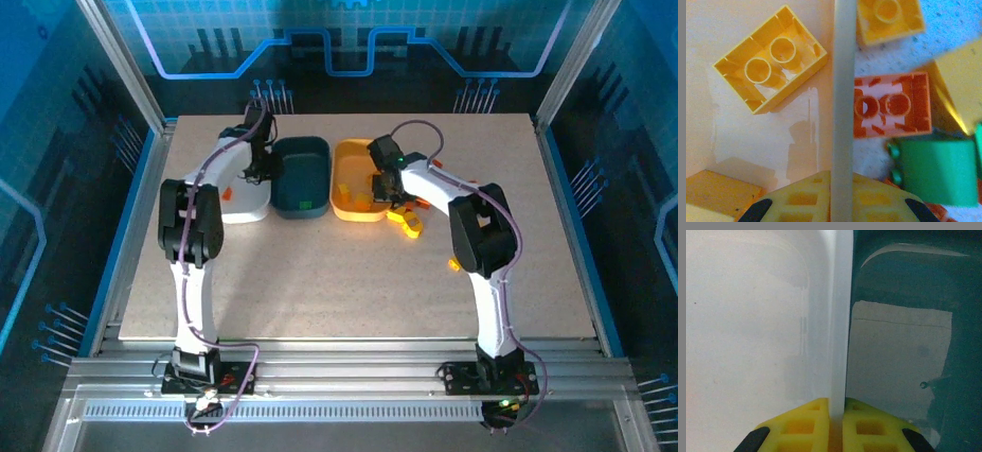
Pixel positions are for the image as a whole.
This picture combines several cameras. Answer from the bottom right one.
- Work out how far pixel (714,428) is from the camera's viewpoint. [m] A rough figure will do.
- 0.14 m
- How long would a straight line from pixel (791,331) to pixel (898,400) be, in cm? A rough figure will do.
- 10 cm
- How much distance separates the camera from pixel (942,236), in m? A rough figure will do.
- 0.13 m
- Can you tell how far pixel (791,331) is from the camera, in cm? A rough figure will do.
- 14 cm
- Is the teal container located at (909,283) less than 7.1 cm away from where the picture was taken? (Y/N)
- N
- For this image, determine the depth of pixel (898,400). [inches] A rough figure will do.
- 6 in
